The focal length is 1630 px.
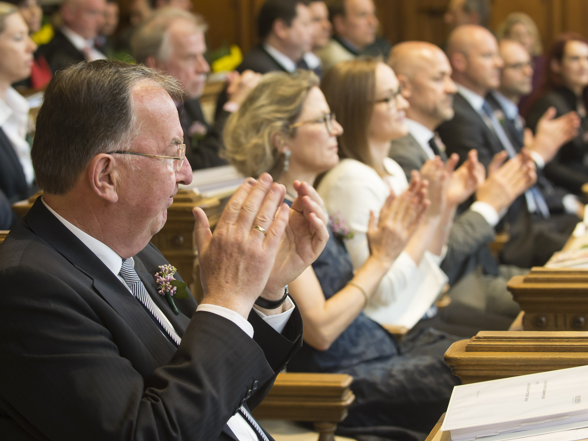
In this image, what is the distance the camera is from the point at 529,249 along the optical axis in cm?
739

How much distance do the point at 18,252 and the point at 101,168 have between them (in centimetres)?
20

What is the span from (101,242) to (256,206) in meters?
0.26

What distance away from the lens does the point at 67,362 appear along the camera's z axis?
228 cm

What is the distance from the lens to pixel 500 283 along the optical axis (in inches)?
247

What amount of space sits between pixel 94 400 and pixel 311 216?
89 centimetres

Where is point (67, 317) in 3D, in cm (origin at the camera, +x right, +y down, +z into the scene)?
(-33, 14, 235)

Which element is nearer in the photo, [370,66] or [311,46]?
[370,66]

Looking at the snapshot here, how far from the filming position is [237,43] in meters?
18.2

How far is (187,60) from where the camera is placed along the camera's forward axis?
8.20 metres

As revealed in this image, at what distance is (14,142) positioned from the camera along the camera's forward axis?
6.59m

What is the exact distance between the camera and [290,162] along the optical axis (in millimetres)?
4906

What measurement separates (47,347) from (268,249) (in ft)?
1.50

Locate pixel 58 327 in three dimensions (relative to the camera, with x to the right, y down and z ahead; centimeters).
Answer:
(-34, 15, 233)

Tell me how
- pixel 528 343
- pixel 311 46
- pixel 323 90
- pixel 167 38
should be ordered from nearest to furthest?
pixel 528 343
pixel 323 90
pixel 167 38
pixel 311 46

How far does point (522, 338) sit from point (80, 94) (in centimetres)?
91

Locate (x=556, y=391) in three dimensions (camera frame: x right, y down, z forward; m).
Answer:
(0.40, 0.26, 2.50)

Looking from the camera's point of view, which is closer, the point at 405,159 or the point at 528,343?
the point at 528,343

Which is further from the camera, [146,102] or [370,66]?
[370,66]

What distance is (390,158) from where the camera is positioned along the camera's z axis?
6778 millimetres

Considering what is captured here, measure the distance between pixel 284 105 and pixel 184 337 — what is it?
8.27 feet

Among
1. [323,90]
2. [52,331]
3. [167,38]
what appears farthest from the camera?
[167,38]

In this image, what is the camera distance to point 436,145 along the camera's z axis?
24.8ft
